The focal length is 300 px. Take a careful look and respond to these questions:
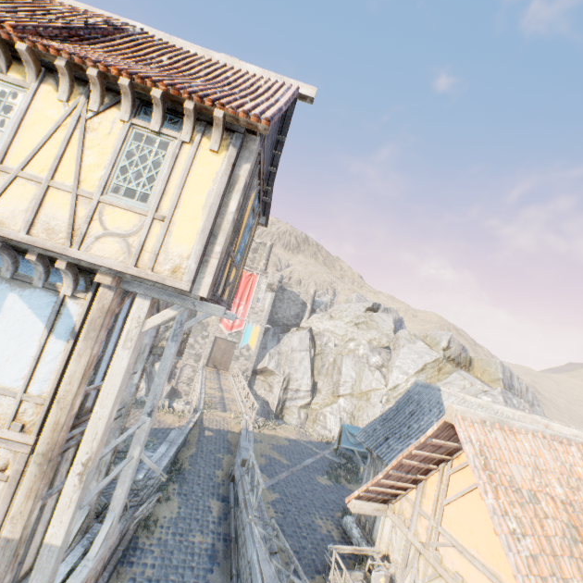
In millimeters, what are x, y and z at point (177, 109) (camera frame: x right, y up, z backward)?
(-1948, 3097, -5035)

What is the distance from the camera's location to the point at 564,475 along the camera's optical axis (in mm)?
5219

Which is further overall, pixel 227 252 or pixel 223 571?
pixel 223 571

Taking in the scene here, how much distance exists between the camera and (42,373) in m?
4.90

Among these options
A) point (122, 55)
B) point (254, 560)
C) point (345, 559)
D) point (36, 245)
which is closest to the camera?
point (36, 245)

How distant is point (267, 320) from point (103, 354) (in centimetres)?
3795

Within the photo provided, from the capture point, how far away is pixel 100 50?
5.68 meters

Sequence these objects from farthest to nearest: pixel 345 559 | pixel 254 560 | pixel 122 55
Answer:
pixel 345 559 → pixel 254 560 → pixel 122 55

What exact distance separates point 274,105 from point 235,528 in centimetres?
1481

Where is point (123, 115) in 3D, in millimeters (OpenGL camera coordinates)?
(-2776, 2912, -4886)

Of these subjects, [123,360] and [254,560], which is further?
[254,560]

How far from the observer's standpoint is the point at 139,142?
16.2ft

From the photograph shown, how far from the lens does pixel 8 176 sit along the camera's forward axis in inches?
183

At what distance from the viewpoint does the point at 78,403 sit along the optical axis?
16.1 feet

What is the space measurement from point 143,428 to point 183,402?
31.3 meters

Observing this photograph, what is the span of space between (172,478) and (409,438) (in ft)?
35.5

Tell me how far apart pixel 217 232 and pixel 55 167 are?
8.93ft

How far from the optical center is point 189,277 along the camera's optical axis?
4730 mm

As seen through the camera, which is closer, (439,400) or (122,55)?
(122,55)

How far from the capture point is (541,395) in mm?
76401

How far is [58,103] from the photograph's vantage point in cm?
488

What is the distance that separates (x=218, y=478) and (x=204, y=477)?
2.47ft

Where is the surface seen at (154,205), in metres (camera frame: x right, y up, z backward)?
(-2.23, 1.39, -4.81)
